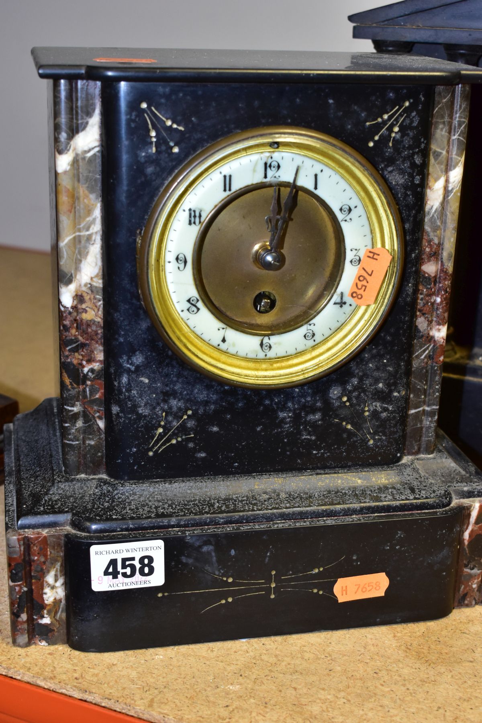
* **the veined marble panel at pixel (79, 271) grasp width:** 0.020 m.
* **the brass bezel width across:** 0.135 m.
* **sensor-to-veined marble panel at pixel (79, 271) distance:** 0.674 m.
